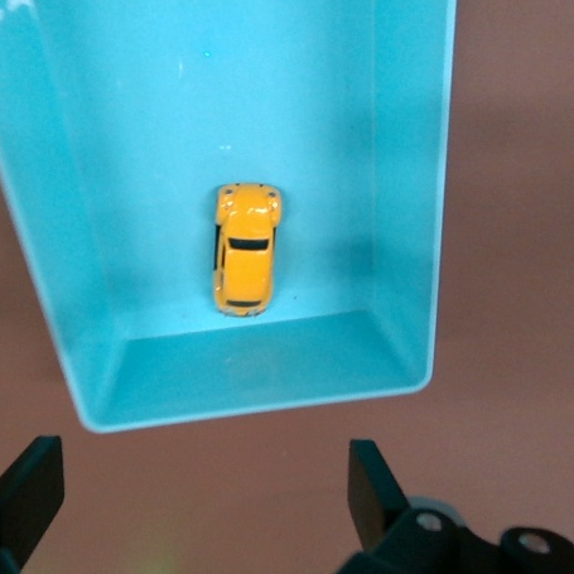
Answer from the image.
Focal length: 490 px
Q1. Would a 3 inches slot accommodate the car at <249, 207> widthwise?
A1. Yes

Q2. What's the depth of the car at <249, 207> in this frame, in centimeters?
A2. It's about 35.1 centimeters away.

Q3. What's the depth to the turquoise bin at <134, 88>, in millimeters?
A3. 336 millimeters or so.

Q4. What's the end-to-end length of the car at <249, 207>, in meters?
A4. Estimated 0.104 meters.

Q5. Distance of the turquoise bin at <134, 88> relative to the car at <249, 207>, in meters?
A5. ~0.114 meters

